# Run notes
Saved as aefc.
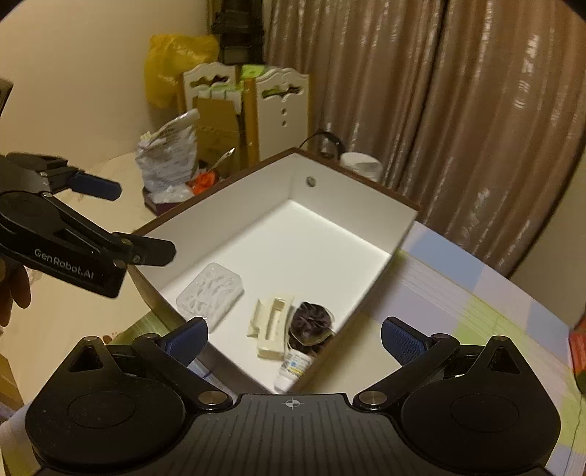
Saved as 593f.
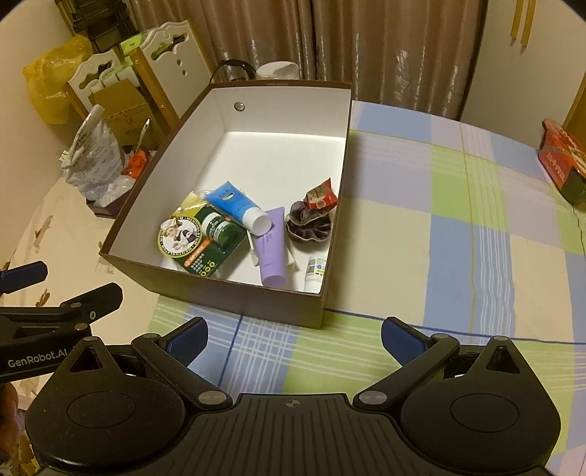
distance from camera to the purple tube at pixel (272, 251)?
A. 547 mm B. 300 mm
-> B
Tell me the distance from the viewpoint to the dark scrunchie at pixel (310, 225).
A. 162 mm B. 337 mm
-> B
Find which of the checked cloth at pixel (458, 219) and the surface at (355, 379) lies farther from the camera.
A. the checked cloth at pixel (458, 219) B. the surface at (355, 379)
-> A
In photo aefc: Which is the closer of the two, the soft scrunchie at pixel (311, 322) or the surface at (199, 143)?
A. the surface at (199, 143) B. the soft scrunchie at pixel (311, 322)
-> B
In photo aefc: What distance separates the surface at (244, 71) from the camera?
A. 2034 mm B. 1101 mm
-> B
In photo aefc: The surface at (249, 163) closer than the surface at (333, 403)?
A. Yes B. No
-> B
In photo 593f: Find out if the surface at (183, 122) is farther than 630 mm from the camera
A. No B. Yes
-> A
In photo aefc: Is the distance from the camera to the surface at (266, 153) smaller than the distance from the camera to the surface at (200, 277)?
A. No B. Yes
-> A
